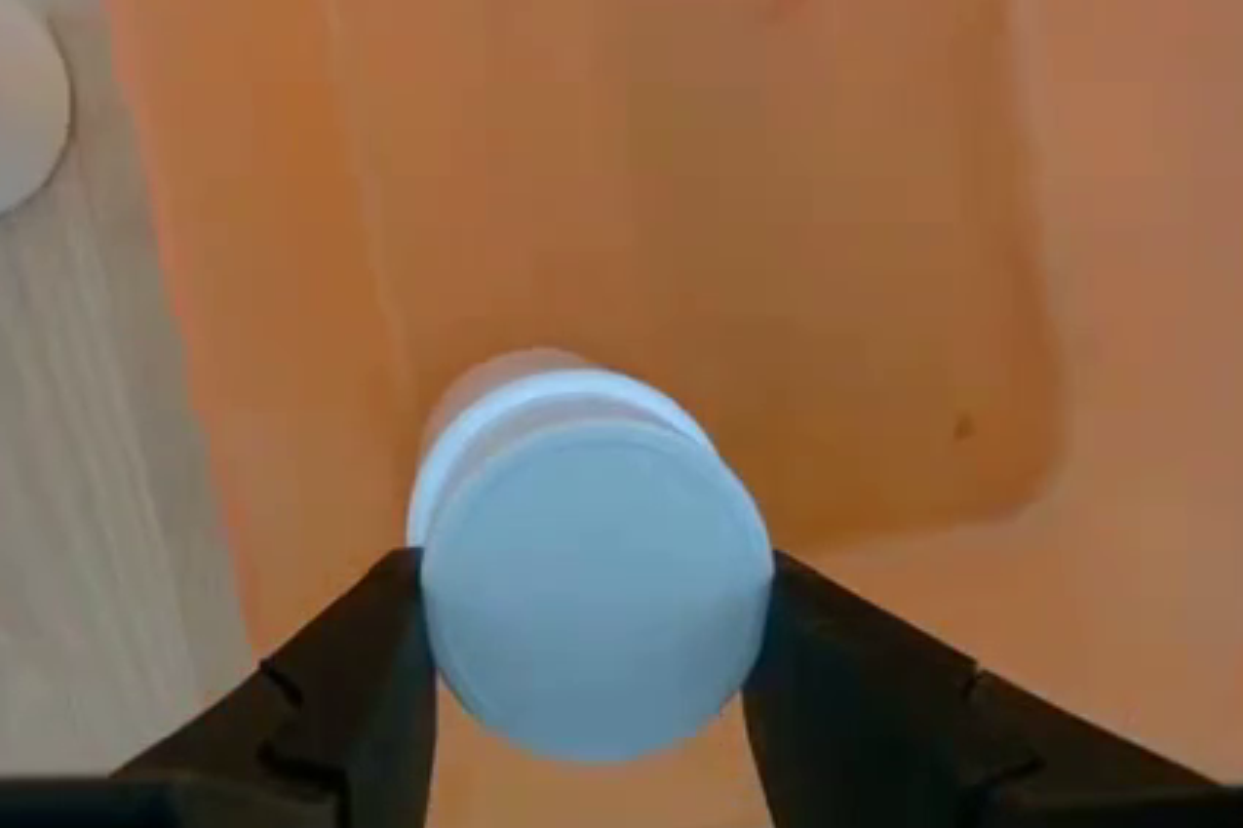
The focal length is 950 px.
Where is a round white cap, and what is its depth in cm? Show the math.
Position in the image: (598, 548)
Edges: (571, 759), (617, 411)
Size in pixels = √((617 - 571)² + (759 - 411)²) = 351 px
True size ≈ 3.6 cm
Depth = focal length · true size / size in pixels = 950 · 3.6 / 351 = 9.7 cm
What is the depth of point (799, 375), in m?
0.161
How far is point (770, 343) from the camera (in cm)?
16.0
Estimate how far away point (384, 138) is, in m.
0.161
